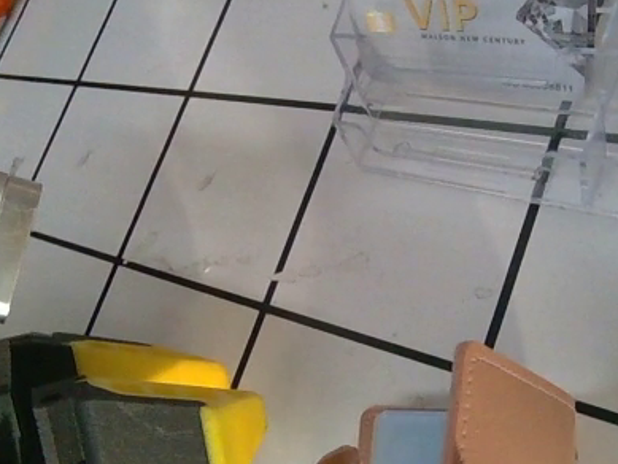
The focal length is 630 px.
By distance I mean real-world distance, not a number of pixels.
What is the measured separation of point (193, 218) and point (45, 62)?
0.198m

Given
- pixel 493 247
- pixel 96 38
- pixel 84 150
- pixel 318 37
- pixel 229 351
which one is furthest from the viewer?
pixel 96 38

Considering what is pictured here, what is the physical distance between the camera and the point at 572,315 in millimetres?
216

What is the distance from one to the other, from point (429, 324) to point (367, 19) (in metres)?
0.118

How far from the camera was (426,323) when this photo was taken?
0.240 metres

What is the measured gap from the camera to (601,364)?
20.6cm

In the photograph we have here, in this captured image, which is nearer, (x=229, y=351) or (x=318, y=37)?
(x=229, y=351)

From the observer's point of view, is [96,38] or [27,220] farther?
[96,38]

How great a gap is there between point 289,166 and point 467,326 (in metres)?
0.117

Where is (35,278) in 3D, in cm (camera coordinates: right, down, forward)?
(-15.6, 2.7, 35.8)

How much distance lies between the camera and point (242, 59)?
343 mm

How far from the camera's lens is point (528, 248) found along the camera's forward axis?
0.762ft

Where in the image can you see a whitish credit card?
[467, 10]

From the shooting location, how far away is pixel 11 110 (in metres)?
0.432

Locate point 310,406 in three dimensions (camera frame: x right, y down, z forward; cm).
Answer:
(0.1, 7.0, 24.9)

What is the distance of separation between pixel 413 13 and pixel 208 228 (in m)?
0.140

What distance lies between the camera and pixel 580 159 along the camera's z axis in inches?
9.27

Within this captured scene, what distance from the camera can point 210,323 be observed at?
0.946ft
